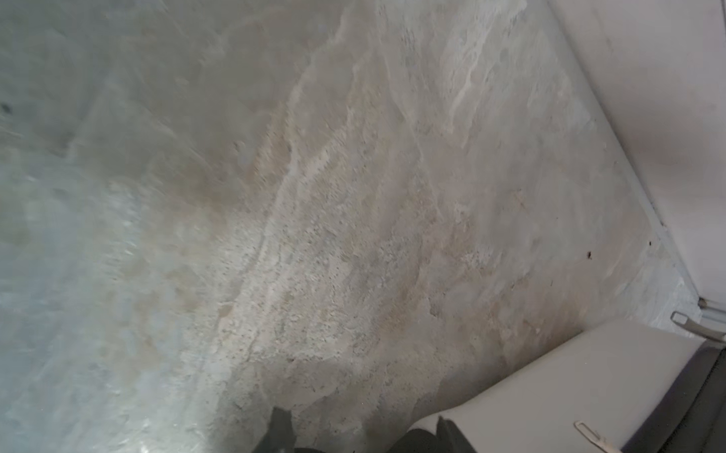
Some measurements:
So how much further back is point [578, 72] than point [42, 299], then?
around 5.9 in

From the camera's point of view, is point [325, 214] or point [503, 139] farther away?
point [503, 139]

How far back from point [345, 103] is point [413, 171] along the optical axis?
around 1.1 in

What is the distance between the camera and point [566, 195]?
around 11.0 in

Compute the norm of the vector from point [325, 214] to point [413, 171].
around 2.2 in

